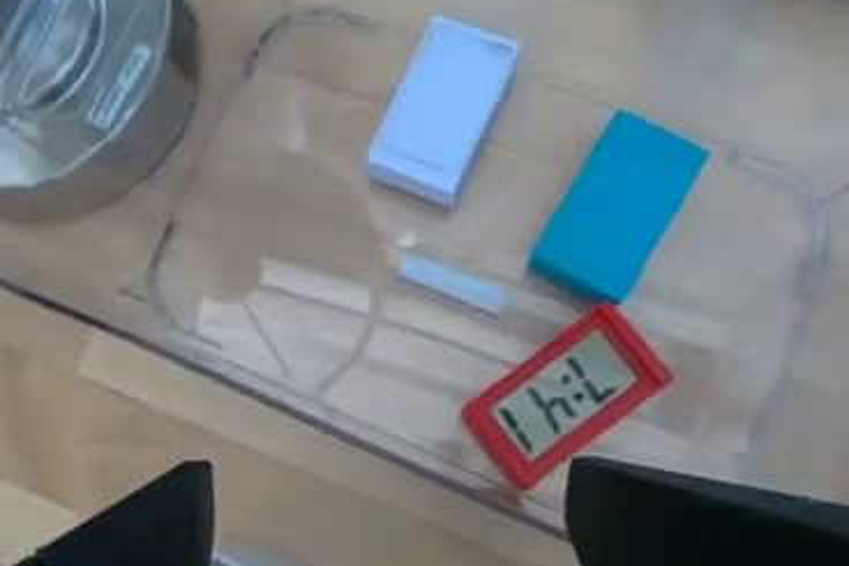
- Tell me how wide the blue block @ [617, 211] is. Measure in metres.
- 0.034 metres
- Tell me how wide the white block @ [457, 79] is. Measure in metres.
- 0.035 metres
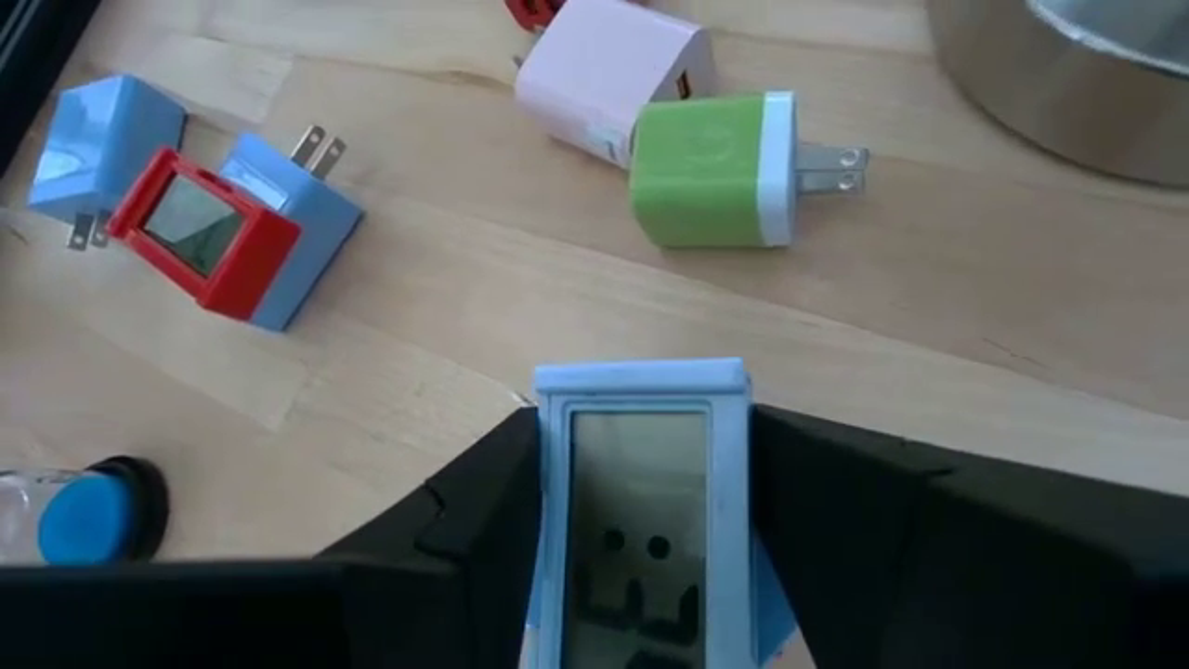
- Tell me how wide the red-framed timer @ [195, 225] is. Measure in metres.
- 0.034 metres
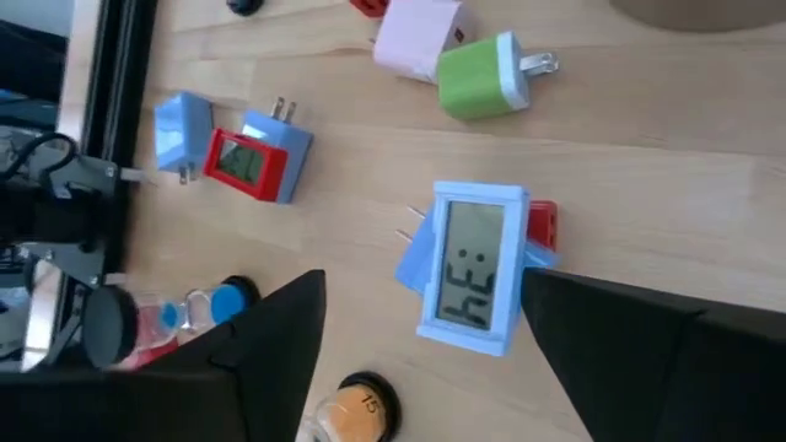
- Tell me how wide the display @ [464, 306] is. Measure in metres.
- 0.020 metres
